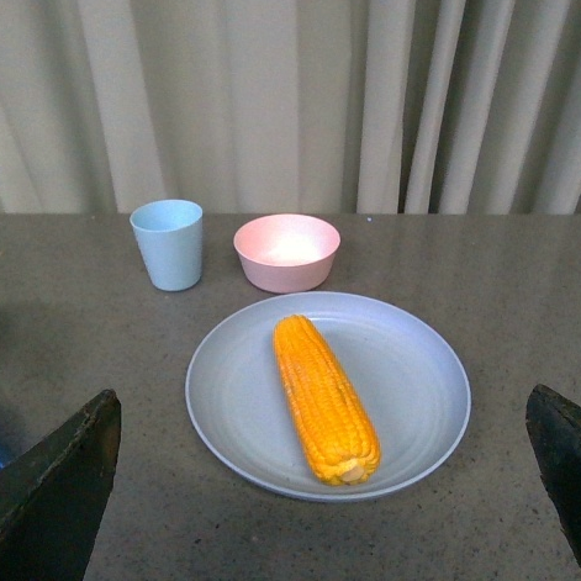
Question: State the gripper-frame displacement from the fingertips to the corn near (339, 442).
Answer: 1.2 inches to the right, 7.2 inches down and 6.2 inches forward.

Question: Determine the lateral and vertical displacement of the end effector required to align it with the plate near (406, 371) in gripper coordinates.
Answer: 4.0 inches to the right and 8.2 inches down.

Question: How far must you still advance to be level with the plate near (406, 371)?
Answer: 10.3 inches.

